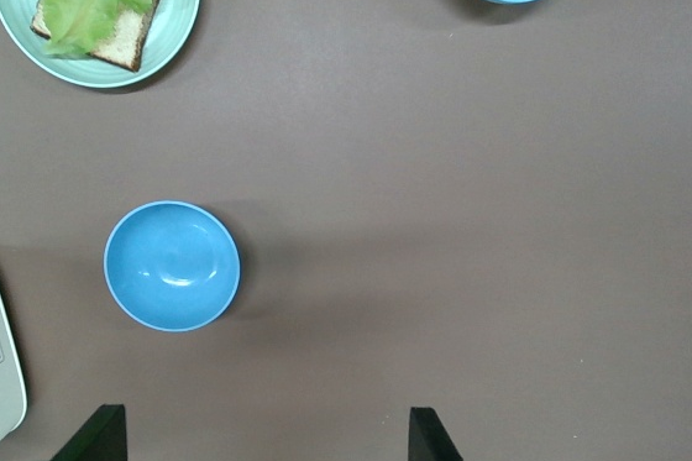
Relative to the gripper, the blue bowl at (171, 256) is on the left.
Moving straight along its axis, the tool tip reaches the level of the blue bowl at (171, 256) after 34 cm.
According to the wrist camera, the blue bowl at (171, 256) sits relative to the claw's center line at 1 cm up.
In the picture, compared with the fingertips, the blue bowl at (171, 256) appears higher.
